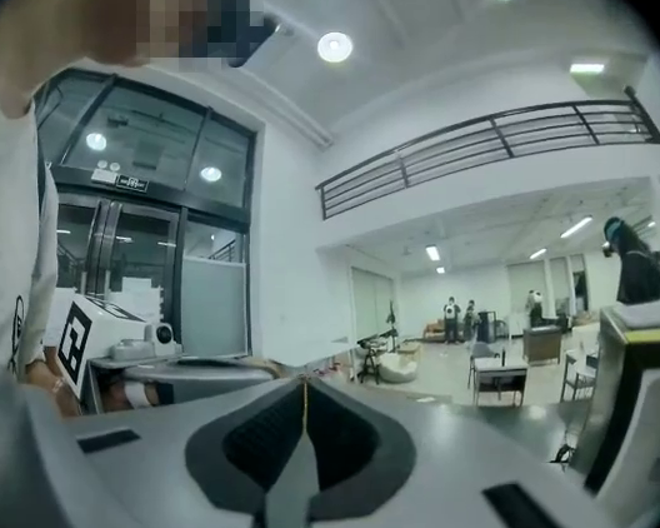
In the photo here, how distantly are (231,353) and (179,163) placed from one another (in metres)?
2.703

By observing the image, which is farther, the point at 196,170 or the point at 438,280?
the point at 438,280

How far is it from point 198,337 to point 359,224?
9.024 ft

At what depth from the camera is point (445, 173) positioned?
2426 millimetres

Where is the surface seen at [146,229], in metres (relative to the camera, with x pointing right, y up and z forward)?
(-2.029, 0.451, 1.551)

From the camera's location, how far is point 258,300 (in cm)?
232.2

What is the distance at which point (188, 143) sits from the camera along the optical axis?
6.872 ft

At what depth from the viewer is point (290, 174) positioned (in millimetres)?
3293

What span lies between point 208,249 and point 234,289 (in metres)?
0.653

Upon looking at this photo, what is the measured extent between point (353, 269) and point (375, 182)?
2223 mm

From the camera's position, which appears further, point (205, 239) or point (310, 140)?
point (310, 140)

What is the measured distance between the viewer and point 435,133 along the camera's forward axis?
8.223 feet

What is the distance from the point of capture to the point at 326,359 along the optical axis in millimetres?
2465

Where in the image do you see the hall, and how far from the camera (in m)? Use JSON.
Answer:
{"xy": [455, 317], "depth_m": 6.096}

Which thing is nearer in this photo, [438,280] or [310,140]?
[310,140]

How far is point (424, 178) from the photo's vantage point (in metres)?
2.635

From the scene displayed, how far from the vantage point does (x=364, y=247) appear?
179.36 inches

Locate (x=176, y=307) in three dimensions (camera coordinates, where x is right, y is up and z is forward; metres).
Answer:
(-1.675, -0.444, 1.636)
